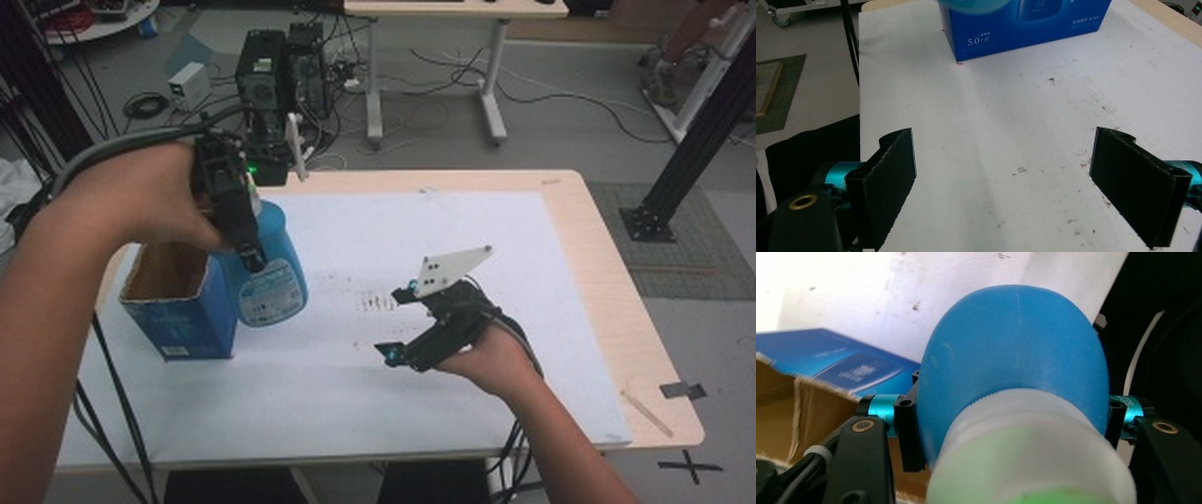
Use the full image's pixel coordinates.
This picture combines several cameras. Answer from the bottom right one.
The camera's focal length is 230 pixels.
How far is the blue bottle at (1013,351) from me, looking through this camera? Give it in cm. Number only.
8.3
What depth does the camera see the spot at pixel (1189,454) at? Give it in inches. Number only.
2.9
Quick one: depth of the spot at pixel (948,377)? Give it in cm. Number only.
8.7
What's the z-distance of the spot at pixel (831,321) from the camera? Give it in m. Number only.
0.351
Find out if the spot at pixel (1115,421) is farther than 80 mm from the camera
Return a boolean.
true
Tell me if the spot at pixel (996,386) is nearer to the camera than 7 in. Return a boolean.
true
